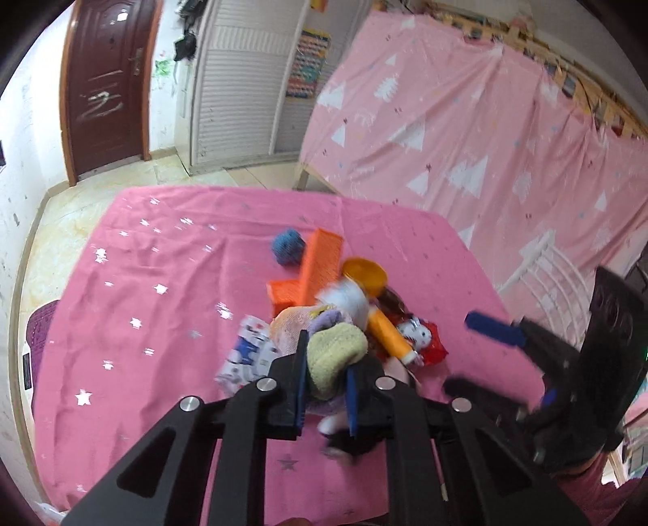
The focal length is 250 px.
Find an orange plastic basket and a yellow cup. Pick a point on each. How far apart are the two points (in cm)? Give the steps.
Orange plastic basket: at (312, 271), depth ≈ 18.3 cm
Yellow cup: at (365, 275), depth ≈ 21.6 cm
Difference across the image ≈ 4.4 cm
Depth difference = 21.6 - 18.3 = 3.3 cm
Total distance = sqrt(difference across the image^2 + depth difference^2) = sqrt(4.4^2 + 3.3^2) = 5.5 cm
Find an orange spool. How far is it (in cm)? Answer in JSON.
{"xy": [391, 334], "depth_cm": 19.1}
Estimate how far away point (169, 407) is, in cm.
12.9
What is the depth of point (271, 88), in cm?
154.1
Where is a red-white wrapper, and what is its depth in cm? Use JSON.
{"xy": [425, 340], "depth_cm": 19.6}
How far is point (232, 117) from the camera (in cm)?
154.7
